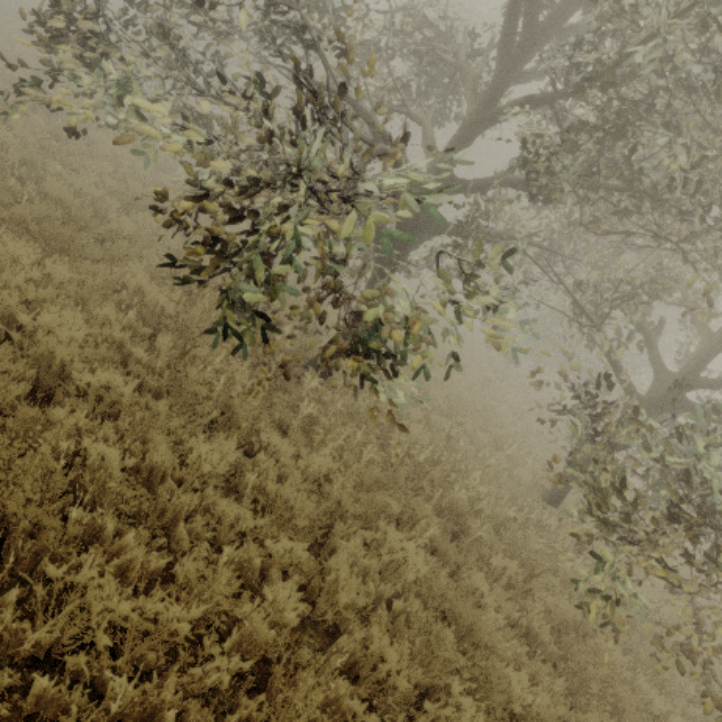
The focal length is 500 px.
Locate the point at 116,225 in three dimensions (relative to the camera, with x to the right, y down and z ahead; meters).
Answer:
(-4.69, -2.60, 9.53)

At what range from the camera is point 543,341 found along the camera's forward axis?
23.2 meters

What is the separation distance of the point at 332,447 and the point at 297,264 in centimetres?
385

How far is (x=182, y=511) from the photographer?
4.80 metres

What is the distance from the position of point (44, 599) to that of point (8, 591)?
0.24 m

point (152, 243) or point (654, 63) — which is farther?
point (152, 243)

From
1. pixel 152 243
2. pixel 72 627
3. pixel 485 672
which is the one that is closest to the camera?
pixel 72 627

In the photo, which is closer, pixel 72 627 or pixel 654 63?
pixel 72 627

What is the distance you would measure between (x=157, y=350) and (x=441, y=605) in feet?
16.3

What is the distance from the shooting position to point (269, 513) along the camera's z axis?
5.60m

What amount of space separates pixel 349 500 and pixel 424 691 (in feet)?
6.72

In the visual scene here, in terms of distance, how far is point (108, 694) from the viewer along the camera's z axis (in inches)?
125

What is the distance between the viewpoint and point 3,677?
307cm

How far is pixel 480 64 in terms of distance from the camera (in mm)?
8785

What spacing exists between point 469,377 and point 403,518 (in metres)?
11.9

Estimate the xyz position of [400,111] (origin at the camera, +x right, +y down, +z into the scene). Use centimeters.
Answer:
(81, -505, 999)

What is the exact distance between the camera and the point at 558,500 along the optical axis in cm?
1050

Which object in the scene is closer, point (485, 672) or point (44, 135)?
point (485, 672)

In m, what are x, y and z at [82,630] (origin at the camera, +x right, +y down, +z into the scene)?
(-1.81, 1.75, 3.29)

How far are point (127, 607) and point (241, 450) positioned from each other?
3002 millimetres

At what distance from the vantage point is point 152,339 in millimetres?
7421

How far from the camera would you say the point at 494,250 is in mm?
4995

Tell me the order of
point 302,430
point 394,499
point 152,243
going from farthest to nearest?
1. point 152,243
2. point 302,430
3. point 394,499
